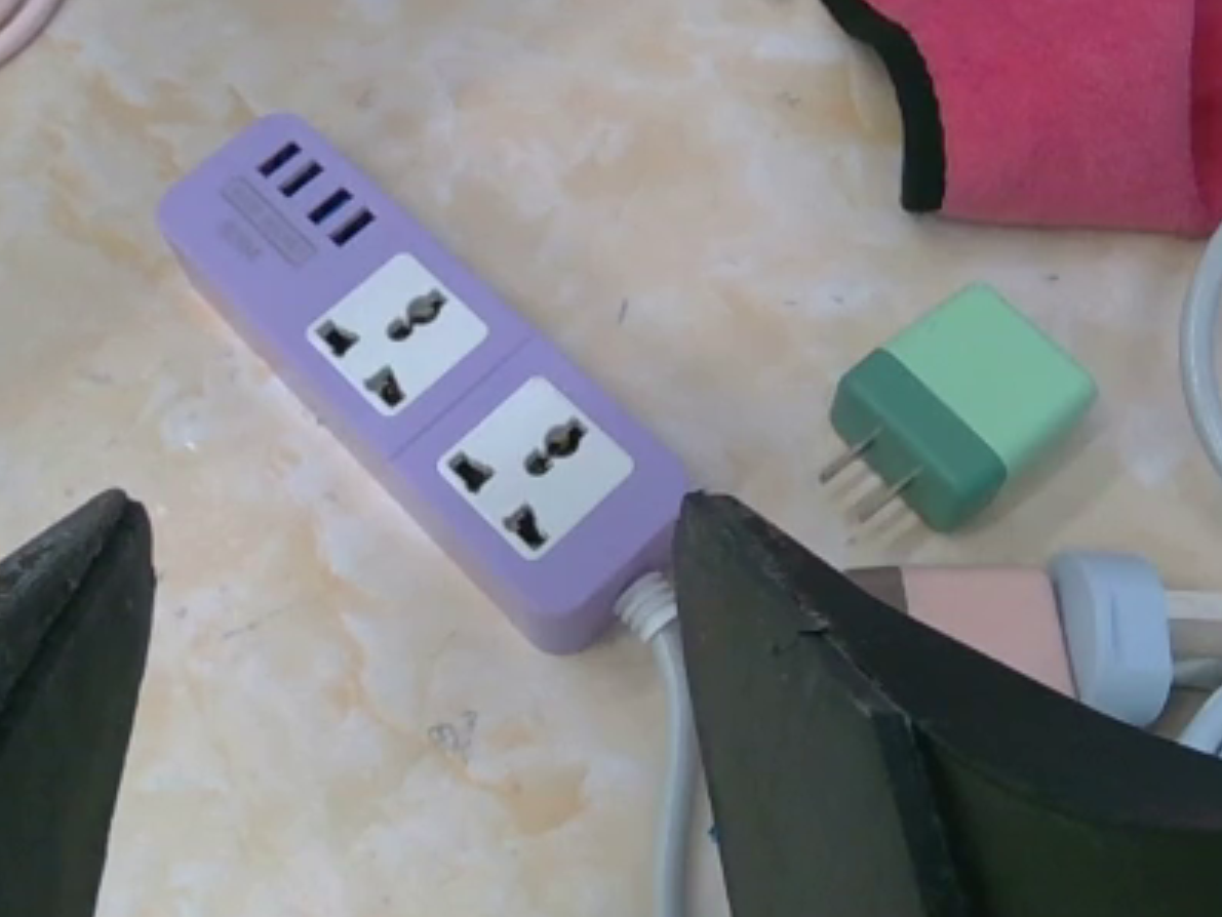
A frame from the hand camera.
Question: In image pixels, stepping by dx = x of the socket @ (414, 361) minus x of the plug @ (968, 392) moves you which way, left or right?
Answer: Left.

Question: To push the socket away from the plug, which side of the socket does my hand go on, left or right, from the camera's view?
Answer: Right.

